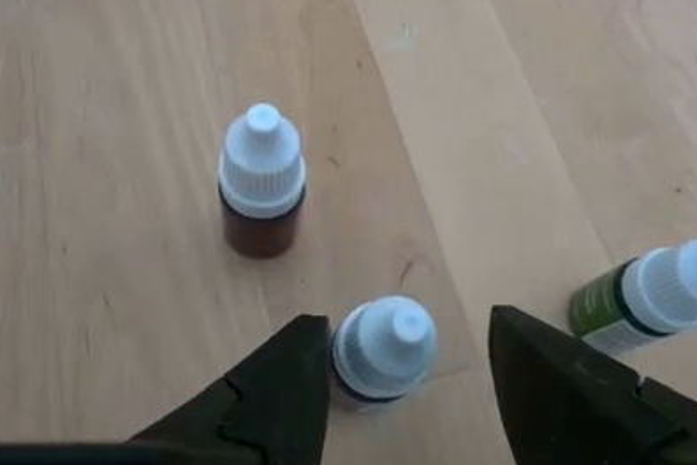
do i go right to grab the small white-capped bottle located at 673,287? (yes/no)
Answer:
Yes.
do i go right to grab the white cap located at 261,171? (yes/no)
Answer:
No.
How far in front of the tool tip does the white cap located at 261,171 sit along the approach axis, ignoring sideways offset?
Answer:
Around 0.6 centimeters.
